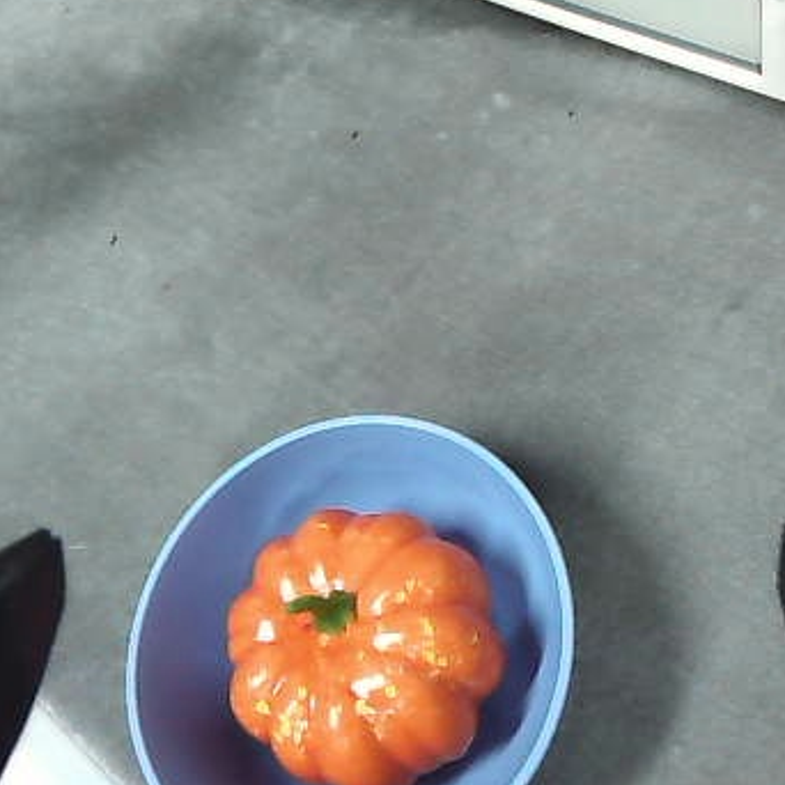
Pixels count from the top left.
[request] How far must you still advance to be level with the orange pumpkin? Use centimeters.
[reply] Around 13.3cm to go.
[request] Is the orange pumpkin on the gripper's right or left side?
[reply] Looks like left.
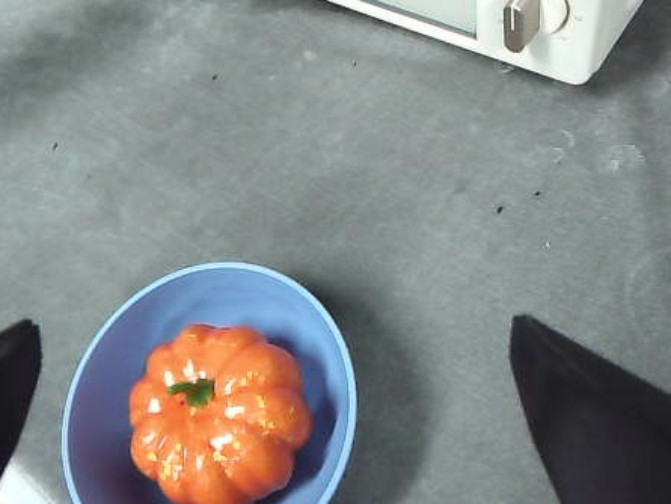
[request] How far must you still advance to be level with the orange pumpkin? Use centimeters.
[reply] Around 13.2cm to go.
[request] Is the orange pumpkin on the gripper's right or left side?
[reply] Looks like left.
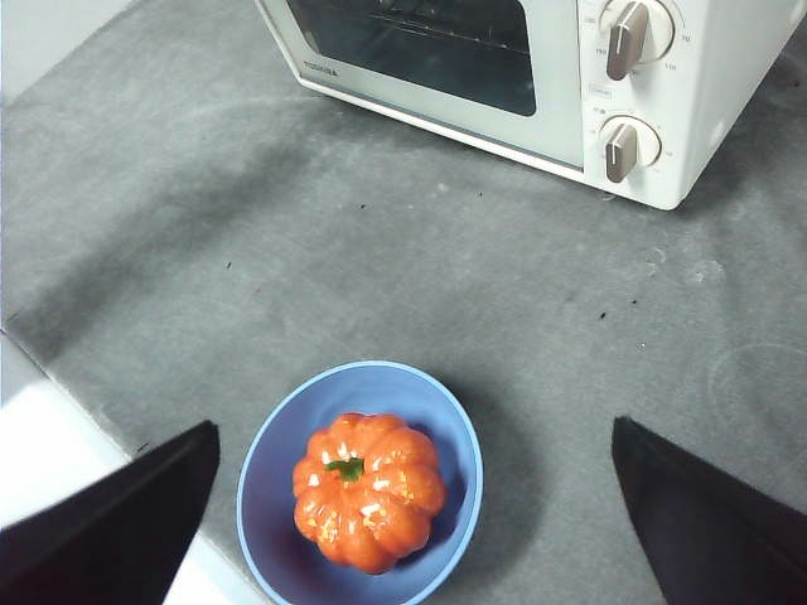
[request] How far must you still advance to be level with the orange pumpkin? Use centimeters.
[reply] Around 13.4cm to go.
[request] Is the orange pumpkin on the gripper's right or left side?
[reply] Looks like left.
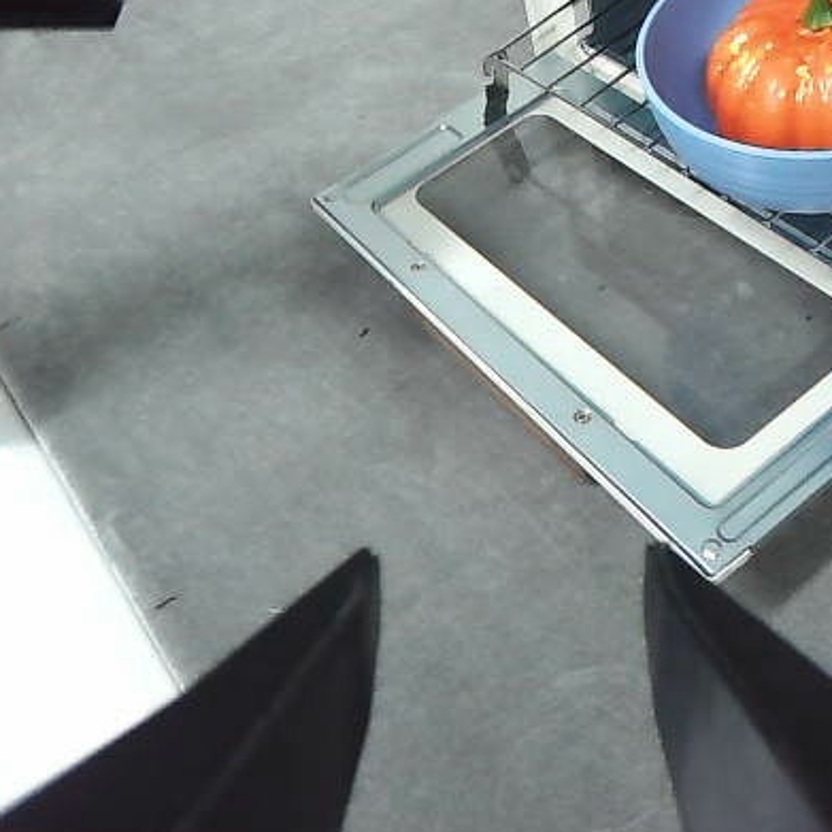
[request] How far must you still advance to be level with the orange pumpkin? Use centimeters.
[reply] Around 24.5cm to go.
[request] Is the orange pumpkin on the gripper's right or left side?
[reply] Looks like right.
